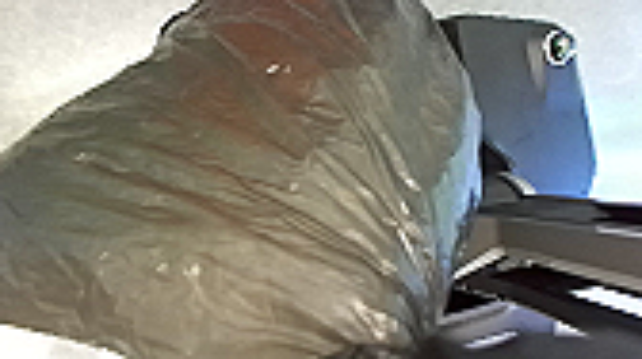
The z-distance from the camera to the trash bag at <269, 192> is 13cm.
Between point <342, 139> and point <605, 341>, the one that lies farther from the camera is point <605, 341>.
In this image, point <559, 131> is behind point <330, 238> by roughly 42cm.
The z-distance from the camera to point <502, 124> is 50cm.
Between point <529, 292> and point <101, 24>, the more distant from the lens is point <101, 24>.
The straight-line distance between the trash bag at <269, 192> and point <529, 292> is 21cm.
